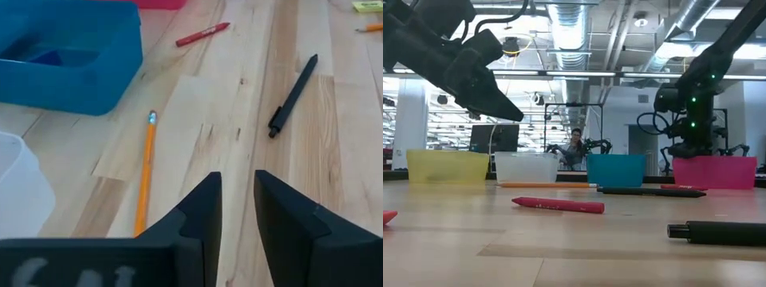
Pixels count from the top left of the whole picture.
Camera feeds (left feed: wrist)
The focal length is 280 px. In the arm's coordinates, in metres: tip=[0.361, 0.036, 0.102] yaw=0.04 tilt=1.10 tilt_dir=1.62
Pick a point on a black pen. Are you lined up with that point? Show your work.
Black pen: at (292, 96)
Going straight down, the gripper lands at: (230, 272)
Offset right in the picture ≈ 0.072 m
Offset up in the picture ≈ 0.166 m
Picture right, in the arm's axes = (cos(yaw), sin(yaw)) = (cos(0.04), sin(0.04)) = (0.999, 0.040)
Picture up, in the arm's axes = (-sin(yaw), cos(yaw)) = (-0.040, 0.999)
Move = offset right × picture right + offset up × picture up = 0.072 × (0.999, 0.040) + 0.166 × (-0.040, 0.999) = (0.065, 0.169) m
Target = tip + move = (0.361, 0.036) + (0.065, 0.169) = (0.426, 0.205) m
Length of the move = √(0.065² + 0.169²) = 0.181 m
Lined up (within 0.02 m)? 0.181 ≥ 0.02, so no
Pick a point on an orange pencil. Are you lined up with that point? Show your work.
Orange pencil: at (146, 171)
Going straight down, the gripper lands at: (230, 272)
Offset right in the picture ≈ -0.070 m
Offset up in the picture ≈ 0.081 m
Picture right, in the arm's axes = (cos(yaw), sin(yaw)) = (cos(0.04), sin(0.04)) = (0.999, 0.040)
Picture up, in the arm's axes = (-sin(yaw), cos(yaw)) = (-0.040, 0.999)
Move = offset right × picture right + offset up × picture up = -0.070 × (0.999, 0.040) + 0.081 × (-0.040, 0.999) = (-0.073, 0.078) m
Target = tip + move = (0.361, 0.036) + (-0.073, 0.078) = (0.288, 0.114) m
Length of the move = √((-0.073)² + 0.078²) = 0.107 m
Lined up (within 0.02 m)? 0.107 ≥ 0.02, so no
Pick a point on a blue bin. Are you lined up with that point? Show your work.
Blue bin: at (48, 54)
Going straight down, the gripper lands at: (230, 272)
Offset right in the picture ≈ -0.210 m
Offset up in the picture ≈ 0.240 m
Picture right, in the arm's axes = (cos(yaw), sin(yaw)) = (cos(0.04), sin(0.04)) = (0.999, 0.040)
Picture up, in the arm's axes = (-sin(yaw), cos(yaw)) = (-0.040, 0.999)
Move = offset right × picture right + offset up × picture up = -0.210 × (0.999, 0.040) + 0.240 × (-0.040, 0.999) = (-0.219, 0.231) m
Target = tip + move = (0.361, 0.036) + (-0.219, 0.231) = (0.142, 0.267) m
Length of the move = √((-0.219)² + 0.231²) = 0.318 m
Lined up (within 0.02 m)? 0.318 ≥ 0.02, so no
